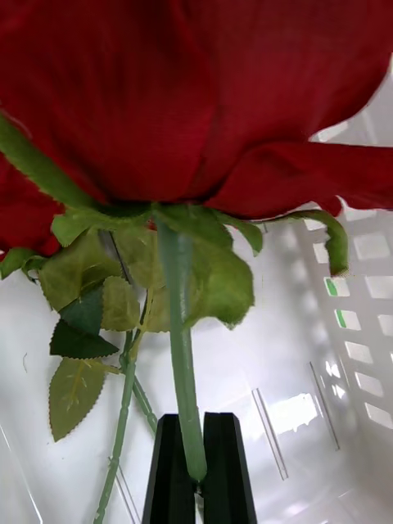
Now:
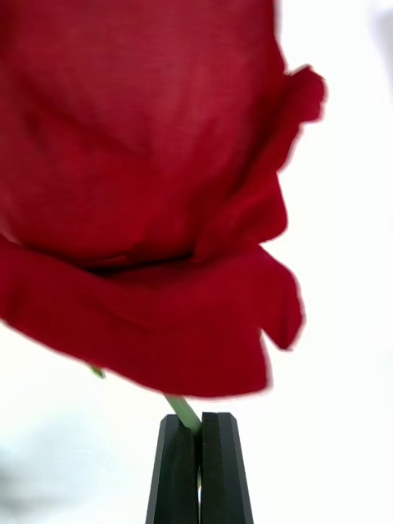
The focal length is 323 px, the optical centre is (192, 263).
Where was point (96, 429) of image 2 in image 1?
out of view
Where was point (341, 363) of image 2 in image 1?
out of view
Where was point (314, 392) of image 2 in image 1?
out of view
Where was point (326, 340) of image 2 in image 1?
out of view
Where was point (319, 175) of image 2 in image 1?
out of view
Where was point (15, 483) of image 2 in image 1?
out of view
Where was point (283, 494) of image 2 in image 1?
out of view
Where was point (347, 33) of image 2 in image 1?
out of view
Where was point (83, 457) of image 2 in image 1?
out of view
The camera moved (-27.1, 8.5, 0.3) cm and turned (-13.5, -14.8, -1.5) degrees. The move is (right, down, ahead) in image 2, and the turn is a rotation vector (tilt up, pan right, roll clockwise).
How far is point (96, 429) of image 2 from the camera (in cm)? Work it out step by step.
Match in image 1: out of view, so can't triangulate
Estimated depth ≈ 29.4 cm
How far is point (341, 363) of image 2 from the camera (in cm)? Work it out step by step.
Match in image 1: out of view, so can't triangulate
Estimated depth ≈ 27.2 cm
